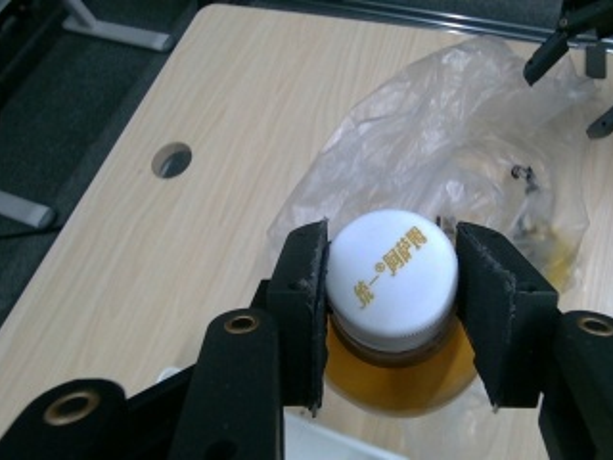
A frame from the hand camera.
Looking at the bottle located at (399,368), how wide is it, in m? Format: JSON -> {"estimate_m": 0.026}
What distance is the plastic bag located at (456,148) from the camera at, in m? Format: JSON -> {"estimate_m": 0.381}
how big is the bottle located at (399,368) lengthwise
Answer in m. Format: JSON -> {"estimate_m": 0.048}
